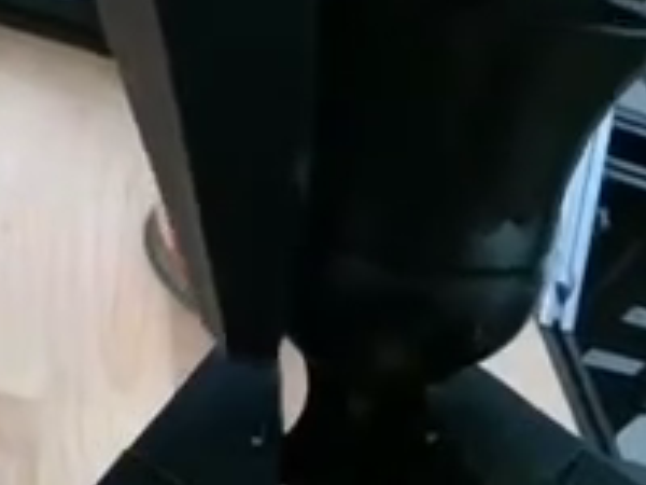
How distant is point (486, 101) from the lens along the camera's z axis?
0.235ft

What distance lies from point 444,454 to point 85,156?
1.222ft

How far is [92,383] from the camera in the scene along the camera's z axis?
1.159 feet

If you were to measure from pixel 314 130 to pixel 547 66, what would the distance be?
0.017 metres

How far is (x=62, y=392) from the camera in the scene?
0.345 m

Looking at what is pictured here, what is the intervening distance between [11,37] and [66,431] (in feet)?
0.687

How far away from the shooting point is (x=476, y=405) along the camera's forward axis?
3.36 inches

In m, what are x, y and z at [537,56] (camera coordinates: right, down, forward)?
(0.014, -0.012, 0.070)

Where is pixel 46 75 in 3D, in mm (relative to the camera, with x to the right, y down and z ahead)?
(-125, -75, 457)

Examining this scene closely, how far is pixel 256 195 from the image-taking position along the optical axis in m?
0.070

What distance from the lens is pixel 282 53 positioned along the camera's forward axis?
6.4 cm

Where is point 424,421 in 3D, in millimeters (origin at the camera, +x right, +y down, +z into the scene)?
(8, 14, 85)

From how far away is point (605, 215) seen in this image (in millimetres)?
624

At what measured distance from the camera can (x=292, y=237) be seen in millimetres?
74

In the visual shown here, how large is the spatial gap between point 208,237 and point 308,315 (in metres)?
0.014

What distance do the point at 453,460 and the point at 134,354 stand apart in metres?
0.306

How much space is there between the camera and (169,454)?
75 millimetres
